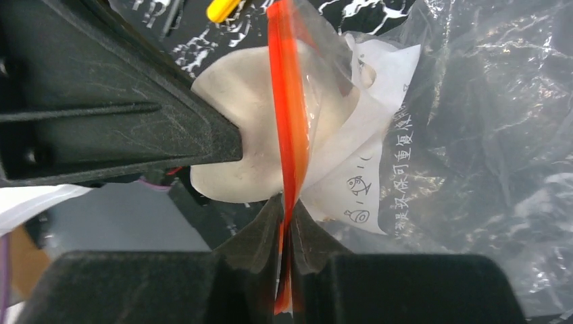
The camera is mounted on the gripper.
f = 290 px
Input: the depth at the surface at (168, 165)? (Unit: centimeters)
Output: The distance from the camera to the surface at (168, 165) is 11.5 cm.
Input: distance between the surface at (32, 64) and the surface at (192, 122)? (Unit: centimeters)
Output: The estimated distance from the surface at (192, 122) to the surface at (32, 64) is 5.4 cm.
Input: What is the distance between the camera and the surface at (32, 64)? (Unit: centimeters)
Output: Looking through the camera, the surface at (32, 64) is about 9.7 cm away.
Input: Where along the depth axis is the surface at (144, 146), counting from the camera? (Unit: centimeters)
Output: From the look of it, the surface at (144, 146) is 11.2 cm from the camera.
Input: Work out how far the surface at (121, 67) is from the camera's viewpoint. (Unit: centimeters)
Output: Looking through the camera, the surface at (121, 67) is about 10.2 cm away.
